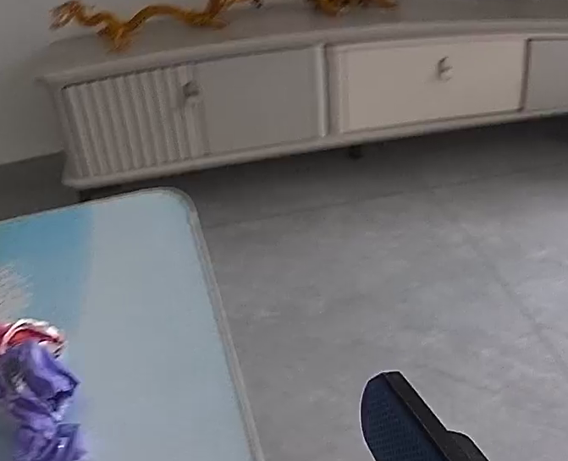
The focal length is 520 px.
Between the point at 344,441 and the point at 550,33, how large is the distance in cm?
118.1

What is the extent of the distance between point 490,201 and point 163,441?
1.18 metres

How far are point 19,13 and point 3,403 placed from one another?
4.018 feet

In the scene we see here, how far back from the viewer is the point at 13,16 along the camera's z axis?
1.13 m

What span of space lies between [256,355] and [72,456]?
0.66 meters

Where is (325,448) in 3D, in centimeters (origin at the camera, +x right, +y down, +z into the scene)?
(7.6, 32.3, 73.8)

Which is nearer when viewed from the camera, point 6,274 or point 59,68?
point 6,274

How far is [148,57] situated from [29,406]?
0.93 m

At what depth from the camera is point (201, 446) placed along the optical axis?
254 mm

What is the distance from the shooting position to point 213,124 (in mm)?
1158

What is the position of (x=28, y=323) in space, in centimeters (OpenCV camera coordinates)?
(-15.6, 5.9, 29.1)

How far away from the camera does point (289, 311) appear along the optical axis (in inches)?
38.65

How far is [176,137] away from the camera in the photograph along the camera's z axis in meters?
1.15

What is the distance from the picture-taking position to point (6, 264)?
1.241ft

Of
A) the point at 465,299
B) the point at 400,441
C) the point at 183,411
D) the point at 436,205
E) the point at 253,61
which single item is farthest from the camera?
the point at 436,205

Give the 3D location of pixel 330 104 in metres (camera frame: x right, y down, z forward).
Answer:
(0.118, -0.294, 1.215)

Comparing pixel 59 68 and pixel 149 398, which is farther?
pixel 59 68

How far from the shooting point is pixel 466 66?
1.25 meters

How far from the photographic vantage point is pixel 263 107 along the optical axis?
45.95 inches

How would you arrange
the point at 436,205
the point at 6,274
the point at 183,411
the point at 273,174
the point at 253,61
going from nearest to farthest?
the point at 183,411
the point at 6,274
the point at 253,61
the point at 436,205
the point at 273,174

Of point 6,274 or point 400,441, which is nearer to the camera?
point 400,441

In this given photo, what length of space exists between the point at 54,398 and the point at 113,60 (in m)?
0.92

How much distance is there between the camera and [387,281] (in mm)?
1044
